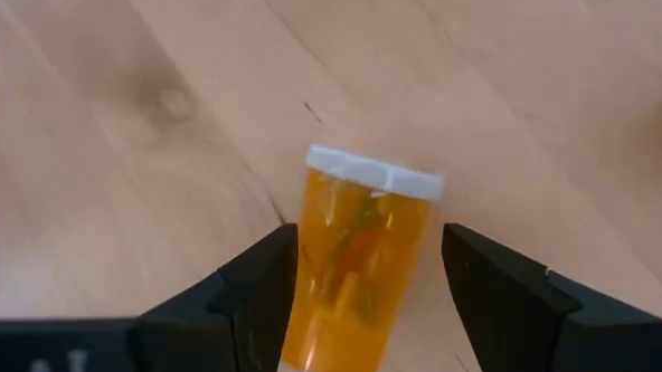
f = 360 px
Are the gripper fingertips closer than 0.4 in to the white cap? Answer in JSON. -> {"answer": false}
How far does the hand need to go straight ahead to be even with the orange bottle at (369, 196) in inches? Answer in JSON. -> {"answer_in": 0.6}
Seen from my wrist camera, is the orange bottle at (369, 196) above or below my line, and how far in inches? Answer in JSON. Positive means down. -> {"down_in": -0.3}
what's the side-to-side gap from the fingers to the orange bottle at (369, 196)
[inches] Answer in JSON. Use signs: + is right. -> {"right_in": -0.1}
